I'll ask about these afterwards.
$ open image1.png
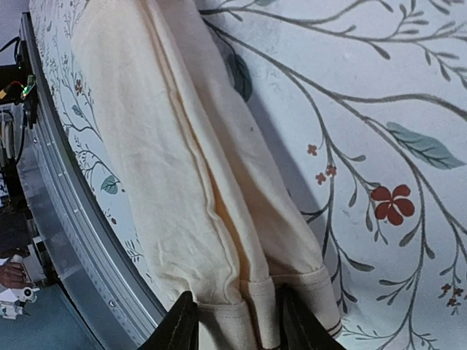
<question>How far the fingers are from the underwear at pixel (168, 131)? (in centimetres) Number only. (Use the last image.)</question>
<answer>7.3</answer>
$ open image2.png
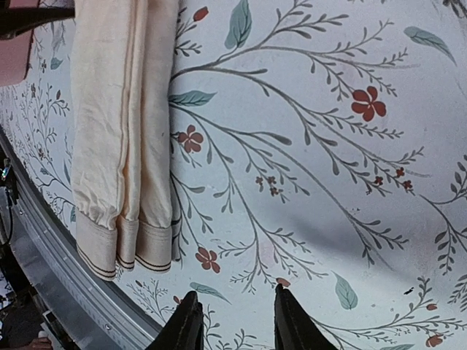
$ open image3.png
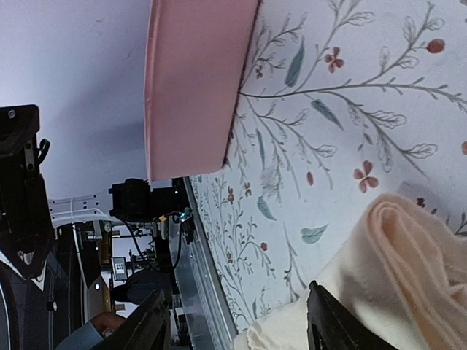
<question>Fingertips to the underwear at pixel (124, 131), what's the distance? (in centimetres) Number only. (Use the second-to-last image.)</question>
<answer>9.7</answer>
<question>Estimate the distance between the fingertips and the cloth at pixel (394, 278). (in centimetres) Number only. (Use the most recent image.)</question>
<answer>6.3</answer>
